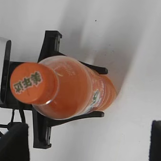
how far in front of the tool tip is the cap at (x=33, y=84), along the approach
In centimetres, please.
Around 5.8 centimeters
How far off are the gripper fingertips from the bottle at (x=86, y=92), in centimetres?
Around 10.5 centimeters
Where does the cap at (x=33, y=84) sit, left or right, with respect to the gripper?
Left
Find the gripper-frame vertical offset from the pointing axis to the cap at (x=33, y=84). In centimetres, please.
0.7 centimeters up
